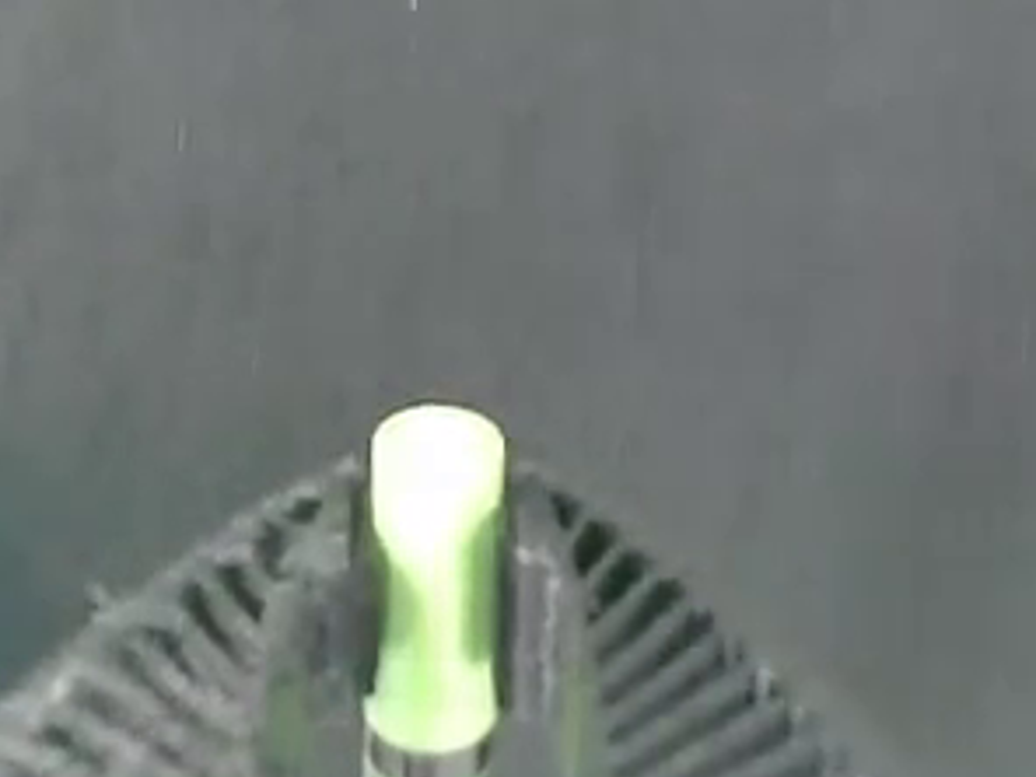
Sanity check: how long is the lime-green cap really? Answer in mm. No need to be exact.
29 mm.
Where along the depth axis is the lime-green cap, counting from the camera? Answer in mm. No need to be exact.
124 mm.
